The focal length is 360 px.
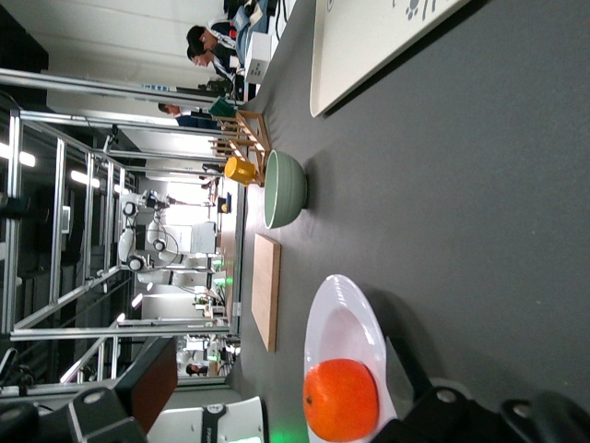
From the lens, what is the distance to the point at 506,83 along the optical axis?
196mm

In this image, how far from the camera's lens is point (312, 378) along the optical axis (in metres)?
0.324

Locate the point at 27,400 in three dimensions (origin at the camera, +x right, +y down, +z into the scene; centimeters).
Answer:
(-96.4, 63.0, 125.8)

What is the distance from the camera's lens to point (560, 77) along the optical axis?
6.47 inches

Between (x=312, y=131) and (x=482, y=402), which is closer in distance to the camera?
(x=482, y=402)

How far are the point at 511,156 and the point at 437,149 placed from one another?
67mm

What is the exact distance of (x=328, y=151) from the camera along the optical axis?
494 millimetres

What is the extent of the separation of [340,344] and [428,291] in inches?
6.08

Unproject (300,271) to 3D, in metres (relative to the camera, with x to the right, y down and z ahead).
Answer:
(0.002, 0.083, 0.608)

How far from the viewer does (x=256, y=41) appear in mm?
1158

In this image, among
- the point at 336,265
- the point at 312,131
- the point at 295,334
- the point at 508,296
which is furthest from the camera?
the point at 295,334

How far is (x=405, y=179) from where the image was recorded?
0.294 m

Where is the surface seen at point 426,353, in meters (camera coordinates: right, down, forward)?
(0.091, 0.094, 0.254)

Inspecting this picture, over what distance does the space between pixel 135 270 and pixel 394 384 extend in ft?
8.958

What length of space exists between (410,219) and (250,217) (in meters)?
1.131

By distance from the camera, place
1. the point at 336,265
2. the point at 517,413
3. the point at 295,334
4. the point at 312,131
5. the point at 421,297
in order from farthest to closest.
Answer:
the point at 295,334, the point at 312,131, the point at 336,265, the point at 421,297, the point at 517,413

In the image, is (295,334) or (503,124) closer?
(503,124)

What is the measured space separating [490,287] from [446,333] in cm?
5.2

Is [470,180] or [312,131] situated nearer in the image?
[470,180]

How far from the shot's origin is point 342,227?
429 millimetres

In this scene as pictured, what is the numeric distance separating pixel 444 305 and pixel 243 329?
1.279 metres

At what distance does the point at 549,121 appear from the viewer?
16.9 cm

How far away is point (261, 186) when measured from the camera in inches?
41.30
